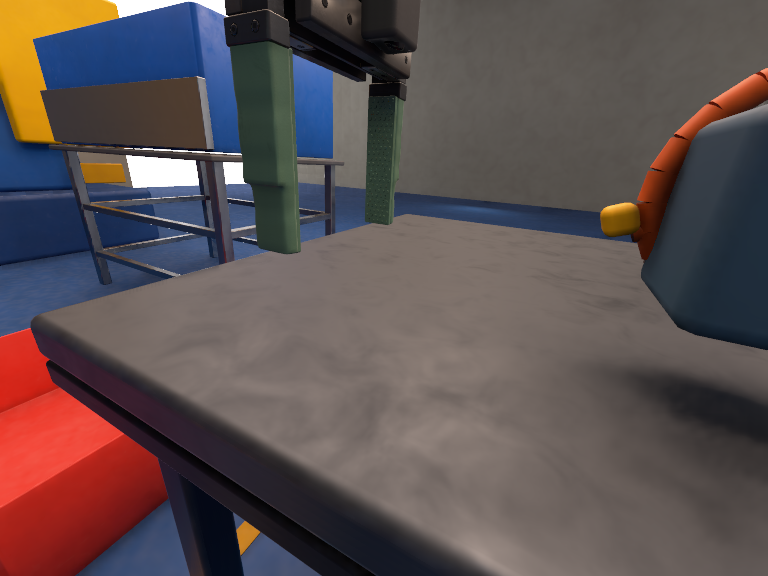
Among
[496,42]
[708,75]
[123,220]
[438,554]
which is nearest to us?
[438,554]

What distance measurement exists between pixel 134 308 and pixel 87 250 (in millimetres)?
3804

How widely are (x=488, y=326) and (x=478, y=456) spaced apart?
180 mm

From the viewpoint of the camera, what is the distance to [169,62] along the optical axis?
4.635 ft

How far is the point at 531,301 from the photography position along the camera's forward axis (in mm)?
427

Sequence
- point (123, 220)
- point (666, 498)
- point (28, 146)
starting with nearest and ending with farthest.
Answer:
point (666, 498) < point (28, 146) < point (123, 220)

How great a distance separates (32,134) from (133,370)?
390.2 centimetres

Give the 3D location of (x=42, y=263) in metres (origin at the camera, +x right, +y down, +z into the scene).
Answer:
(-2.912, -0.209, 2.750)

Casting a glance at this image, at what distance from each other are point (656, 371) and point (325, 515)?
11.92 inches

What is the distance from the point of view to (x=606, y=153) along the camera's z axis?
822.8 cm

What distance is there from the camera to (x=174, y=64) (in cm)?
140.3

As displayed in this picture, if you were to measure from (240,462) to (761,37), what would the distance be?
36.993 feet

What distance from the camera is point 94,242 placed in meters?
2.278

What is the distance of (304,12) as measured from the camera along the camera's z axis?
143mm

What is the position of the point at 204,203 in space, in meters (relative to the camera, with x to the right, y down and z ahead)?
(-1.643, -0.773, 2.950)

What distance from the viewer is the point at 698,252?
202 mm

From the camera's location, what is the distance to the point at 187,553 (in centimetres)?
48.8

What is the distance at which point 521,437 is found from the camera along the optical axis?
21.0 cm

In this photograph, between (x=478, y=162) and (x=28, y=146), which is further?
(x=478, y=162)

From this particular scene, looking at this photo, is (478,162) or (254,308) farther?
(478,162)

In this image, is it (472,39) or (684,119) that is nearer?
(684,119)

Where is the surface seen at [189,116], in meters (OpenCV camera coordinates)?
(-0.857, -0.756, 1.421)

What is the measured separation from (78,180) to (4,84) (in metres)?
1.336
